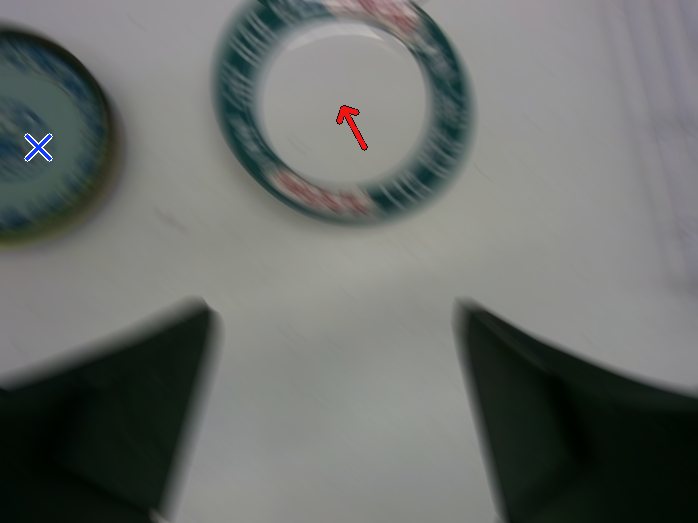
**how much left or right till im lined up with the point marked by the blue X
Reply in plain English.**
Centering the tool tip on the point marked by the blue X calls for a sideways translation of 218 mm left.

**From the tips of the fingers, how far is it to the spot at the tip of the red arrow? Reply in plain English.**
The Euclidean distance from the gripper fingertips to the spot at the tip of the red arrow is 263 mm.

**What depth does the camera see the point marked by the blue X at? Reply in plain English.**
In this image, the depth of the point marked by the blue X is roughly 300 mm.

